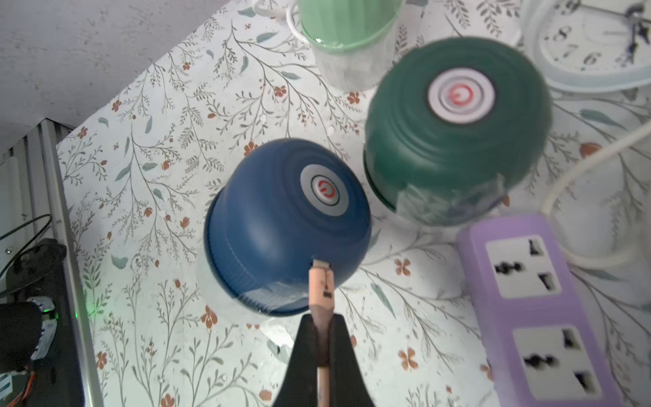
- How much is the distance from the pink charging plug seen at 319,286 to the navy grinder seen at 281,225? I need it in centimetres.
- Close to 2.8 cm.
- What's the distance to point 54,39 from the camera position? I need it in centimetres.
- I'd say 32.2 cm.
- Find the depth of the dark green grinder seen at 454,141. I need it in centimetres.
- 9.6 cm, roughly.
